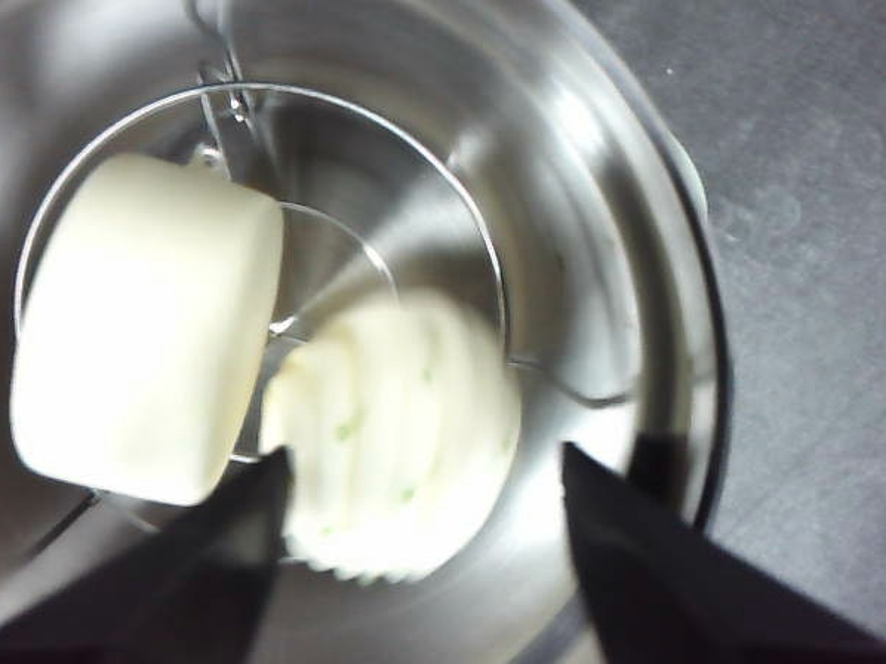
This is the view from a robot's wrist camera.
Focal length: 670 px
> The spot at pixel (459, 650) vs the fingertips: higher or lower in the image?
lower
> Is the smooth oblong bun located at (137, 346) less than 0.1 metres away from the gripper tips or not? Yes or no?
yes
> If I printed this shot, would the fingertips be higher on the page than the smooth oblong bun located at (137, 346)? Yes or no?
no
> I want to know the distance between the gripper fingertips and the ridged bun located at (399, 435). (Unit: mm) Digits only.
8
